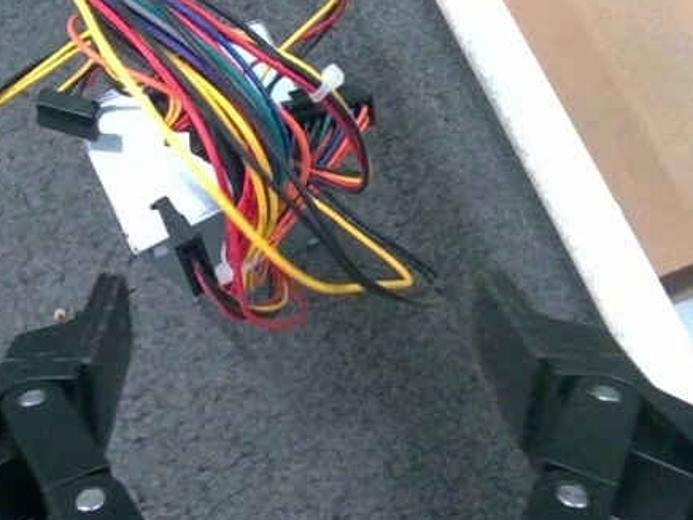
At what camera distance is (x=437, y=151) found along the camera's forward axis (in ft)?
1.42

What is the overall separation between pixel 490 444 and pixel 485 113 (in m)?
0.20

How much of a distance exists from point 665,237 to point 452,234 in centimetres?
11.1

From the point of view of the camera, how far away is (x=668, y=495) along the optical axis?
0.371ft

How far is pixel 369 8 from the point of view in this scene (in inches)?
18.02

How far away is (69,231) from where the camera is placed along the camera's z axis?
0.43m

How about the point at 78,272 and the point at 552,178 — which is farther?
the point at 78,272

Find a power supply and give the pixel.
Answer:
(129, 190)

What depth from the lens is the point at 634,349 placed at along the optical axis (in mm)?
335

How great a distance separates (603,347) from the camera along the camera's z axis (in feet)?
0.44

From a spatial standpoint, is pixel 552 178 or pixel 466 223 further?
pixel 466 223

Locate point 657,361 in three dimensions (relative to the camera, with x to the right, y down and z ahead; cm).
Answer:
(13.9, 4.6, 33.3)

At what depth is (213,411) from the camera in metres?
0.40

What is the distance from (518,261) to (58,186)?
293 mm

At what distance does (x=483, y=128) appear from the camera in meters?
0.43

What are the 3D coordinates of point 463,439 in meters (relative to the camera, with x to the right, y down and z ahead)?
(0.064, 0.100, 0.395)

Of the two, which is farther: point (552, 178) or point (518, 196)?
point (518, 196)

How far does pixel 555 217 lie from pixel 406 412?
0.14m
